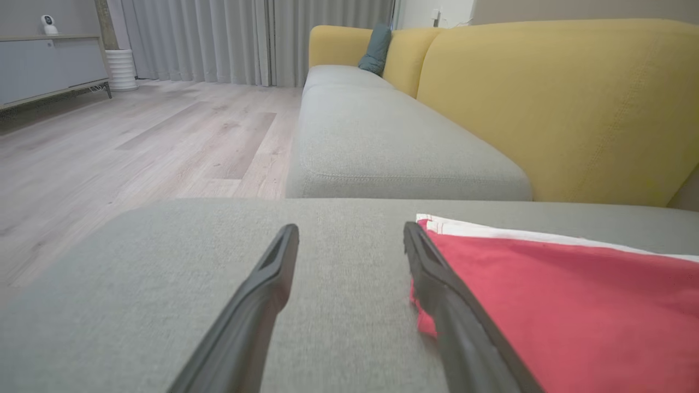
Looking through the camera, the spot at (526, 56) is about 0.7m away.
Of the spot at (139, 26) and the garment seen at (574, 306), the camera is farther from the spot at (139, 26).
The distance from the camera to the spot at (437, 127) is 0.8m.
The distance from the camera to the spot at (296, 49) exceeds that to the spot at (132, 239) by 2.9m.
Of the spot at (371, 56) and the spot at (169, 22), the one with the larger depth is the spot at (169, 22).
